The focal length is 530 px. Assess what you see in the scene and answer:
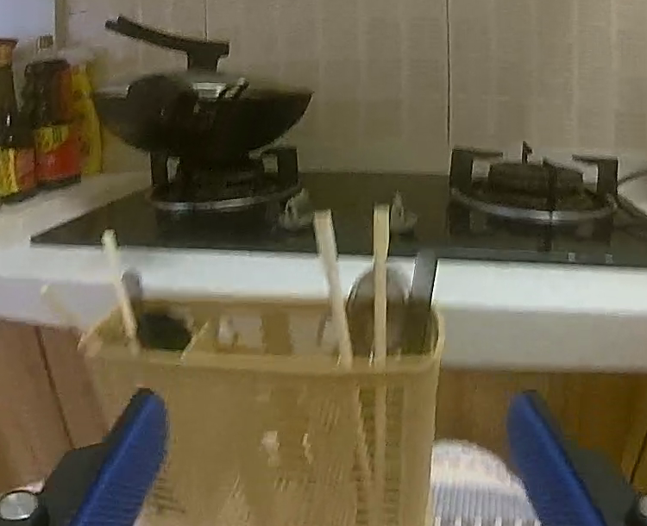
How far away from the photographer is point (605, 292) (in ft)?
1.241

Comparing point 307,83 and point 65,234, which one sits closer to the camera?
point 65,234

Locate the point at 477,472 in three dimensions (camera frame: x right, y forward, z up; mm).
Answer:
(111, 353, -152)

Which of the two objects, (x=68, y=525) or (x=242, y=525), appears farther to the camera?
(x=242, y=525)

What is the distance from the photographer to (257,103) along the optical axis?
605mm

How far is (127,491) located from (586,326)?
35.1cm

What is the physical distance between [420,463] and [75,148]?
0.905 meters

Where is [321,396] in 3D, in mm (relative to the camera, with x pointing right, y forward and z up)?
(-1, 237, -61)

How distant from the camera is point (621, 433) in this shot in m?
0.400

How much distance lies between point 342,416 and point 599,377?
0.857ft

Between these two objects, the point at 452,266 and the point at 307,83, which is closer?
the point at 452,266

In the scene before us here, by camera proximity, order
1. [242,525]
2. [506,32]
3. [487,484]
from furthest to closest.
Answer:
[506,32], [487,484], [242,525]

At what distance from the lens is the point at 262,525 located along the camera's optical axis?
28.0 cm

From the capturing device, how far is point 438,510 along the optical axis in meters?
0.317

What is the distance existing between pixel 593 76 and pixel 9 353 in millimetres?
979

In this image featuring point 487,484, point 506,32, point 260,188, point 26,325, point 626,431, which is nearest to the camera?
point 487,484

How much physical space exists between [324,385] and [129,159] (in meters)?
0.942

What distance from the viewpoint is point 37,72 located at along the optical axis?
2.742 feet

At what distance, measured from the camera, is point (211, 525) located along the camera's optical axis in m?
0.290

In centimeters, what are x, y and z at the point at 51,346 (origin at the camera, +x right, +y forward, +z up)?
(-28.6, 50.1, -8.6)

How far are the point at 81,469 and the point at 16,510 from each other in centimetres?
1.5

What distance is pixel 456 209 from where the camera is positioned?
607mm

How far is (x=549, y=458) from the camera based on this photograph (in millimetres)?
88
